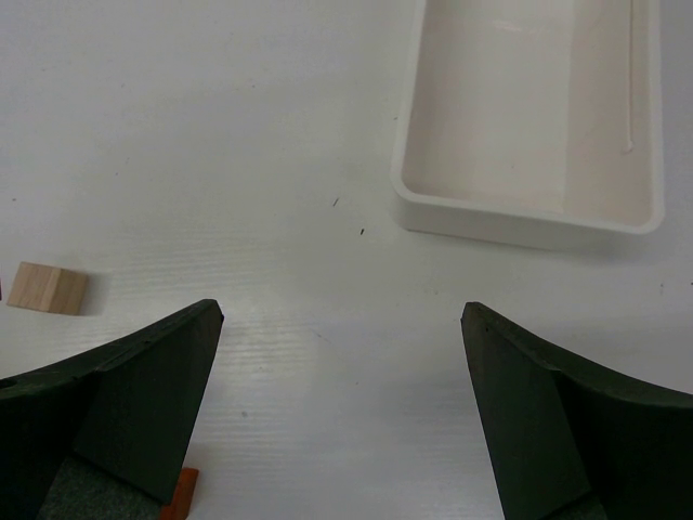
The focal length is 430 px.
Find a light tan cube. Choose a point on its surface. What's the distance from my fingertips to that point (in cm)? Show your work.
Where the fingertips would meet: at (339, 311), depth ≈ 14.9 cm
Light tan cube: at (41, 287), depth ≈ 27.3 cm
Forward = object depth − fingertip depth = 27.3 − 14.9 = 12.4 cm
Right of the fingertips ≈ -19.9 cm
Down from the fingertips ≈ 0.1 cm
Distance = √(forward² + right² + down²) = √(12.4² + (-19.9)² + 0.1²) = 23.4 cm
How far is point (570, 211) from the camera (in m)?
0.30
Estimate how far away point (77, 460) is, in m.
0.07
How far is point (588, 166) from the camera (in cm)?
29.0
